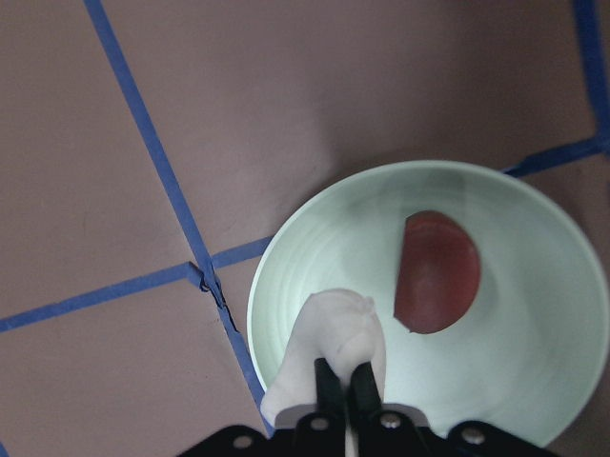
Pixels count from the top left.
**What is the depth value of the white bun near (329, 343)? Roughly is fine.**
0.15 m, roughly.

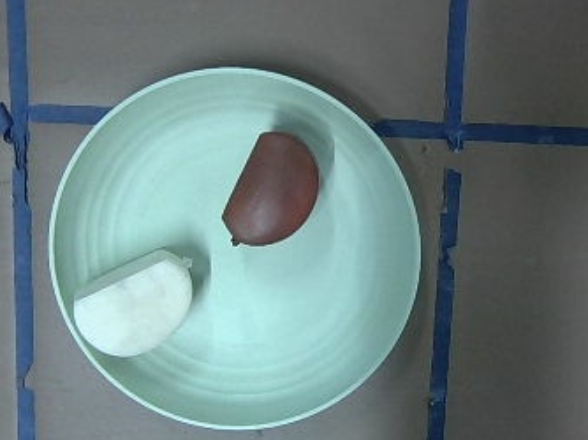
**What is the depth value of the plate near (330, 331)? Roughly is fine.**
0.47 m, roughly.

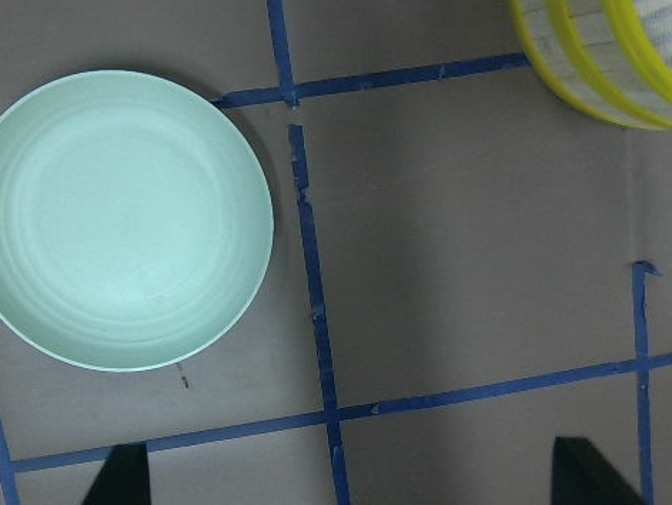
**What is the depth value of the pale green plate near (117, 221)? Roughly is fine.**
0.45 m, roughly.

